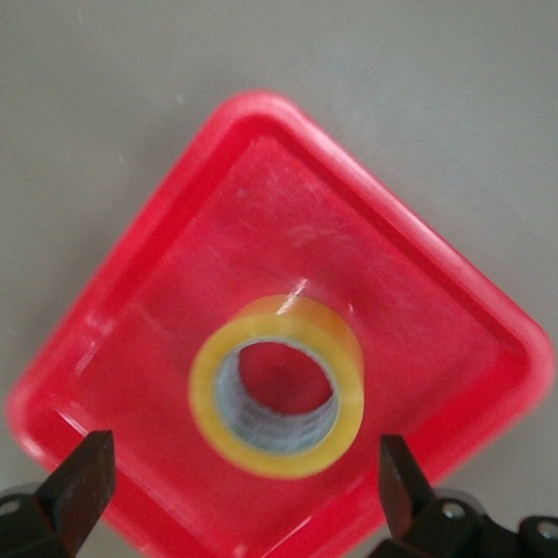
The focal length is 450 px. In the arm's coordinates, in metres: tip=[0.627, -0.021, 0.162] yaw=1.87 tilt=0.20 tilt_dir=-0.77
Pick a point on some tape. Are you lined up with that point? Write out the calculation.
Tape: at (279, 390)
Where the gripper would land: (292, 345)
Error right in the picture ≈ -0.018 m
Error up in the picture ≈ -0.059 m
Picture right, in the arm's axes = (cos(yaw), sin(yaw)) = (cos(1.87), sin(1.87)) = (-0.295, 0.956)
Picture up, in the arm's axes = (-sin(yaw), cos(yaw)) = (-0.956, -0.295)
Move = error right * picture right + error up * picture up = -0.018 * (-0.295, 0.956) + (-0.059) * (-0.956, -0.295) = (0.062, 0.000) m
Target = tip + move = (0.627, -0.021) + (0.062, 0.000) = (0.689, -0.021) m
Distance to move = sqrt(0.062^2 + 0.000^2) = 0.062 m
Lined up (within 0.02 m)? 0.062 >= 0.02, so no
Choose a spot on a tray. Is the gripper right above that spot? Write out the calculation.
Tray: at (255, 199)
Where the gripper would land: (292, 345)
Error right in the picture ≈ -0.033 m
Error up in the picture ≈ 0.082 m
Picture right, in the arm's axes = (cos(yaw), sin(yaw)) = (cos(1.87), sin(1.87)) = (-0.295, 0.956)
Picture up, in the arm's axes = (-sin(yaw), cos(yaw)) = (-0.956, -0.295)
Move = error right * picture right + error up * picture up = -0.033 * (-0.295, 0.956) + 0.082 * (-0.956, -0.295) = (-0.069, -0.056) m
Target = tip + move = (0.627, -0.021) + (-0.069, -0.056) = (0.558, -0.077) m
Distance to move = sqrt((-0.069)^2 + (-0.056)^2) = 0.089 m
Lined up (within 0.02 m)? 0.089 >= 0.02, so no
